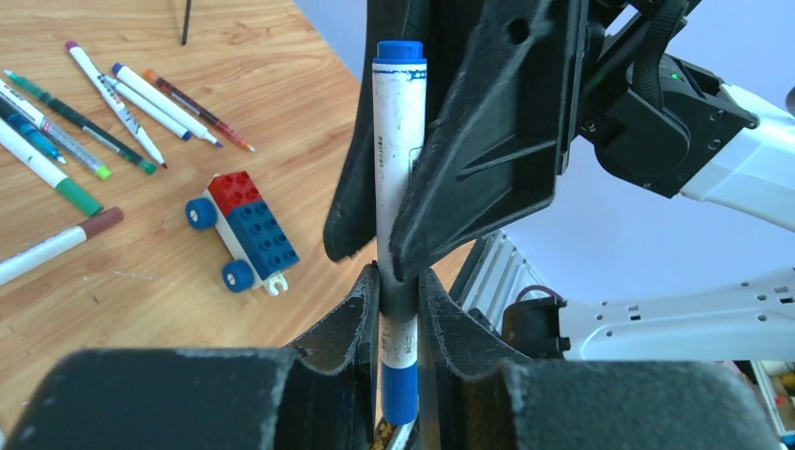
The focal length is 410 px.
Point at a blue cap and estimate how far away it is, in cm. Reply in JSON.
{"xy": [398, 52], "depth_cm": 10.8}
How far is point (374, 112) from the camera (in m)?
0.116
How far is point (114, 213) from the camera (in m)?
0.306
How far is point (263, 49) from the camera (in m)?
0.526
